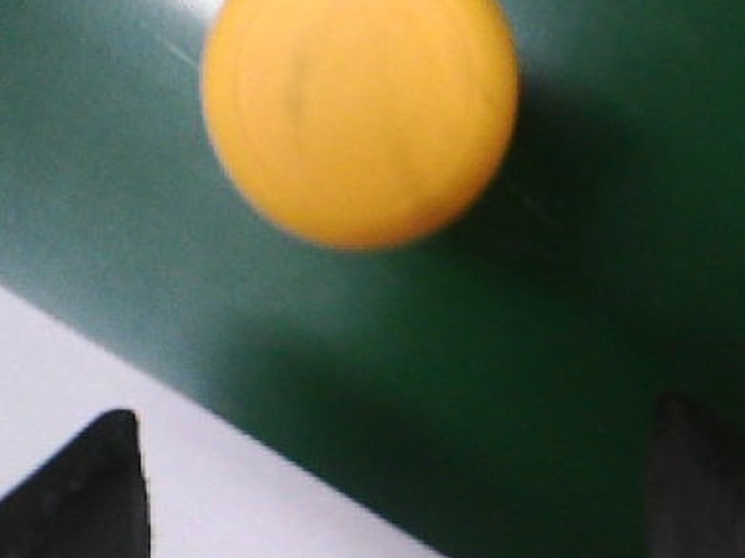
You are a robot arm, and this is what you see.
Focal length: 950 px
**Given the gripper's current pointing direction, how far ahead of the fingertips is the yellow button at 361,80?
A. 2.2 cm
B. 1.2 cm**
B

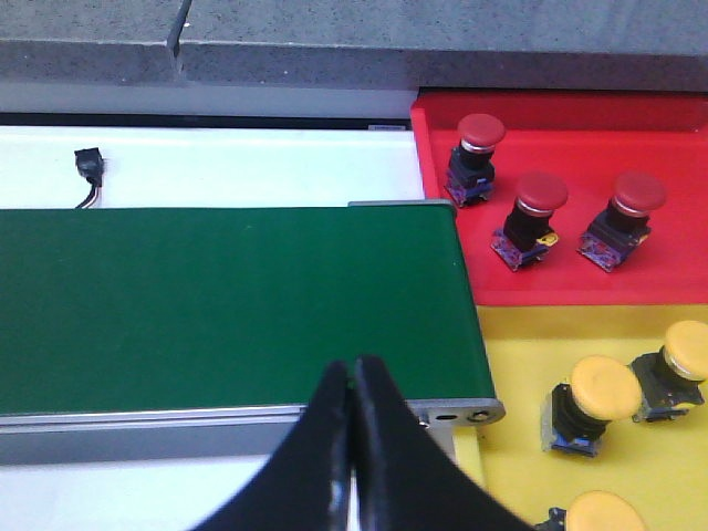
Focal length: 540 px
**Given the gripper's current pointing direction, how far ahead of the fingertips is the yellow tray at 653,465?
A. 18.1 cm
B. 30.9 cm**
A

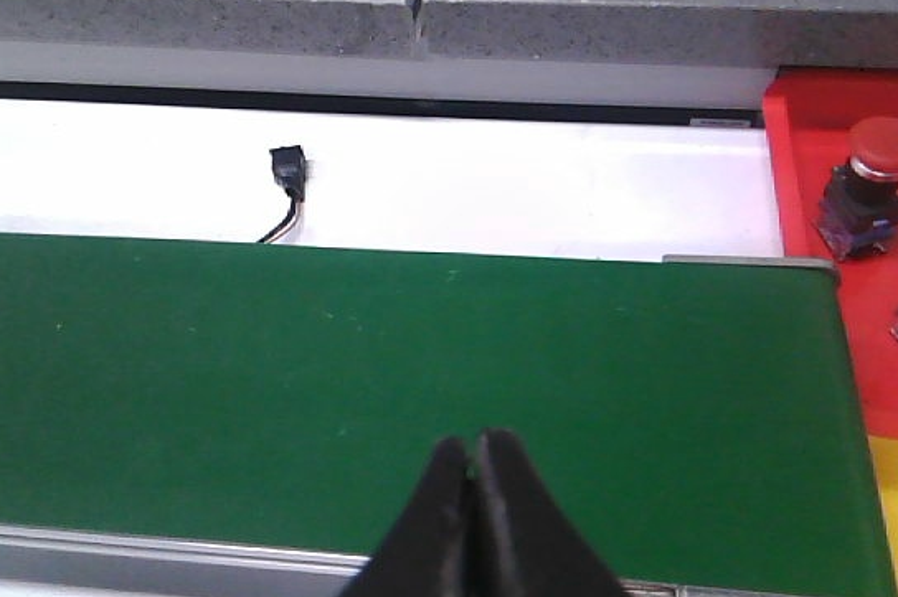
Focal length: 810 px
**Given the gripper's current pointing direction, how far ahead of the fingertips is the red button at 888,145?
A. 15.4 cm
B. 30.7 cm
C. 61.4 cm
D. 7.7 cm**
B

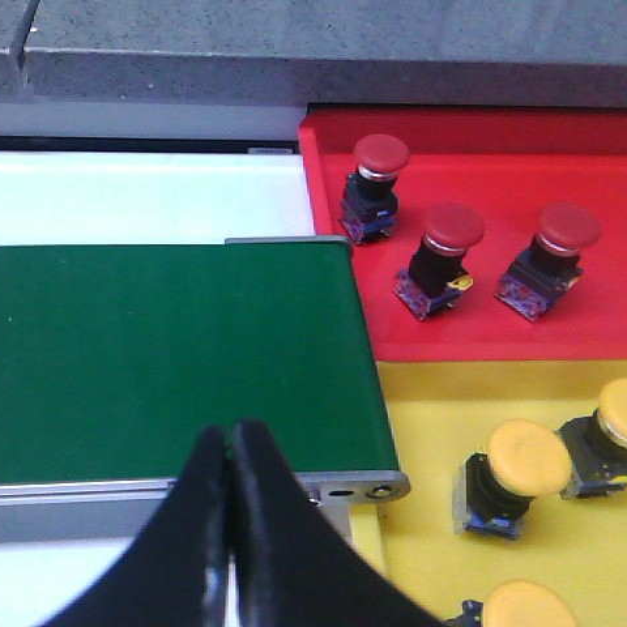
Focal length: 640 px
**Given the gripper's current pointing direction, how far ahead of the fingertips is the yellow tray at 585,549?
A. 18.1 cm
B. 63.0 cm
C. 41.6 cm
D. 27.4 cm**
A

